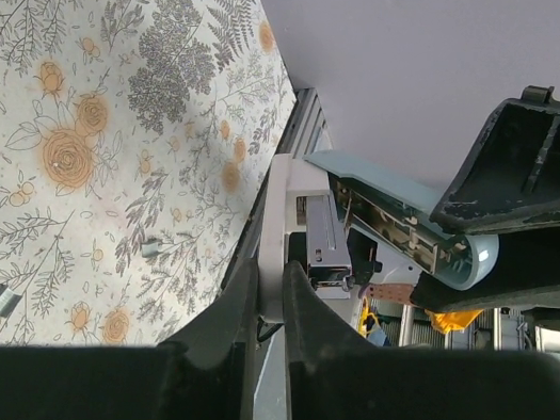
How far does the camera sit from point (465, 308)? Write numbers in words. Six inches
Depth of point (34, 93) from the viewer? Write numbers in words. Eleven inches
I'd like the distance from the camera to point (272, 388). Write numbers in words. Twenty-four inches
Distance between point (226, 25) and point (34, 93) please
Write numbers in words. Eleven inches
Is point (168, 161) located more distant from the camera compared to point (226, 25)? No
